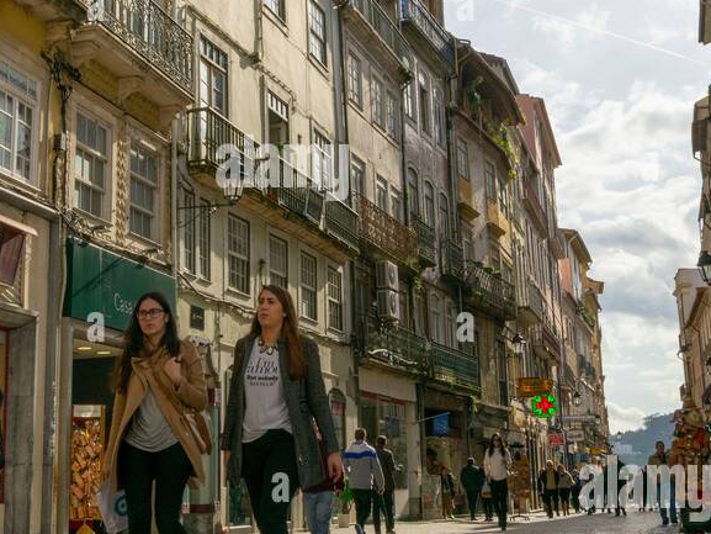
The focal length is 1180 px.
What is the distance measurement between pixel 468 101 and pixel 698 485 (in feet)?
102

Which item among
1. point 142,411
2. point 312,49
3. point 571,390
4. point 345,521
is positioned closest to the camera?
point 142,411

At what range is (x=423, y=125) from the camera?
40.0m

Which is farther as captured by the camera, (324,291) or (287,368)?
(324,291)

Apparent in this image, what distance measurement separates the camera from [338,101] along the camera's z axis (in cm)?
3161

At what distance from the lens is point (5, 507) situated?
50.7 ft

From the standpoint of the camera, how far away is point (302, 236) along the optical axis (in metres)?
27.5

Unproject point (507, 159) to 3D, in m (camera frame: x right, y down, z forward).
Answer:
(6.48, -4.62, 51.12)

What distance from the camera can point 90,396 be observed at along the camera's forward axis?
18436mm

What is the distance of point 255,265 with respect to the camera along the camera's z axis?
2482 centimetres

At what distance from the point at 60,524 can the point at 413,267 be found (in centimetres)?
2109

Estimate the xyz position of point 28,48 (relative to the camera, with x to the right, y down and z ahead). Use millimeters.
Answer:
(-4622, -3086, 16363)

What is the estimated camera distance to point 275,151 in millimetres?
26426

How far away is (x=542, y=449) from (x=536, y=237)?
440 inches

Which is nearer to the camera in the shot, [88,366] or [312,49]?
[88,366]

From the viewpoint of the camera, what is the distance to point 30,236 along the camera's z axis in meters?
15.9

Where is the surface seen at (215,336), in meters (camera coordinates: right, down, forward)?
(-2.71, 1.32, 22.61)

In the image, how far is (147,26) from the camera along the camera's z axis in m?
19.7

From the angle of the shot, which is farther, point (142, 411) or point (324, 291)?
point (324, 291)

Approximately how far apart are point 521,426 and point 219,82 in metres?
31.0

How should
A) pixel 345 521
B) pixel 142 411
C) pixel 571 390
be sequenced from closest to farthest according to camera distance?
pixel 142 411 → pixel 345 521 → pixel 571 390

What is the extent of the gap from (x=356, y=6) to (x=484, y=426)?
1762cm

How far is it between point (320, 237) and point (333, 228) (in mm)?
870
